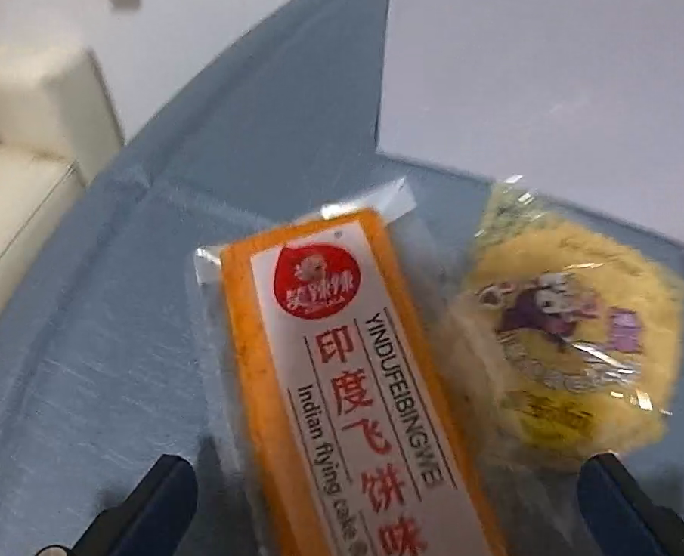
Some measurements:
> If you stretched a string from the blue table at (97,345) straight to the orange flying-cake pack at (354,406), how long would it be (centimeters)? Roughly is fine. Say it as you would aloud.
nine centimetres
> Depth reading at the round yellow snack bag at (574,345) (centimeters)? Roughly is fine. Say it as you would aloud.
twelve centimetres
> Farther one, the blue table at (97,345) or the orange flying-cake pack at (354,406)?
the blue table
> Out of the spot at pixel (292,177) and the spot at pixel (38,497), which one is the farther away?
the spot at pixel (292,177)
